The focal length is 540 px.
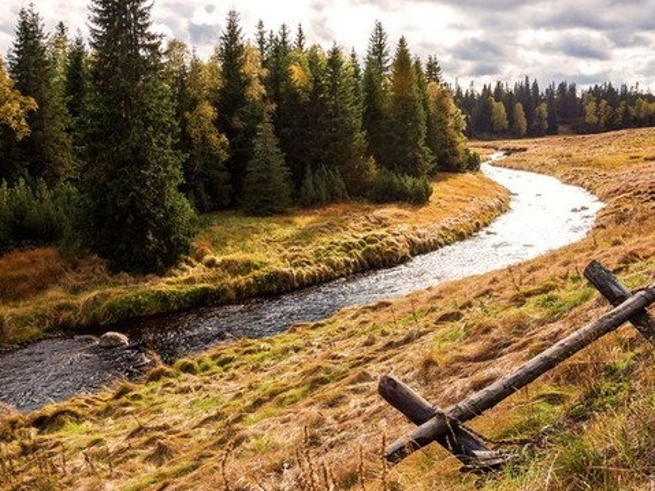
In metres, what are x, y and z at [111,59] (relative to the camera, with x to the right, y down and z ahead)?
(-12.51, -10.77, 30.93)

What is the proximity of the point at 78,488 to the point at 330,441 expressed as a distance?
568 cm

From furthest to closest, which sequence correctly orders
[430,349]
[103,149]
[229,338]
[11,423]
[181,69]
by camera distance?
[181,69]
[103,149]
[229,338]
[11,423]
[430,349]

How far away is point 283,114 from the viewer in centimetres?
5014

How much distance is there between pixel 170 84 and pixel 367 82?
86.6ft

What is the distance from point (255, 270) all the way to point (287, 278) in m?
1.94

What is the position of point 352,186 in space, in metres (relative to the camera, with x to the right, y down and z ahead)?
(2.33, -5.58, 50.93)

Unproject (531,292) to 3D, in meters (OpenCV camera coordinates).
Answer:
(5.34, 1.22, 14.13)

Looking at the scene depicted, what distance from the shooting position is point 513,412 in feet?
21.8

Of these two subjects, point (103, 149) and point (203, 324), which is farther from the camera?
point (103, 149)

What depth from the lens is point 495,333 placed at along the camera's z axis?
11.4 metres

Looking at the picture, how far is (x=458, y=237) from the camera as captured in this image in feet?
136

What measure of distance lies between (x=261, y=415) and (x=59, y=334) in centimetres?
1591

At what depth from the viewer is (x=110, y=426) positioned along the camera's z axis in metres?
14.3

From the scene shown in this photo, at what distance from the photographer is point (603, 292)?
7.13 metres

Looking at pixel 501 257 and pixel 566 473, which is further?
pixel 501 257

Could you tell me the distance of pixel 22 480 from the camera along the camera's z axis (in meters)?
11.6

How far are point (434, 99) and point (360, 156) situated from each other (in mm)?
23645

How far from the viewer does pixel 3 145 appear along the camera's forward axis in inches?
1701

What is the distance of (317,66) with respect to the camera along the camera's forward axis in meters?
50.0

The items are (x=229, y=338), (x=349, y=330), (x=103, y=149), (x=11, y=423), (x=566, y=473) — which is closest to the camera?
(x=566, y=473)

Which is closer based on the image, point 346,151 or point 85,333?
point 85,333

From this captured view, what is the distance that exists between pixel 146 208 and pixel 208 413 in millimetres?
19491
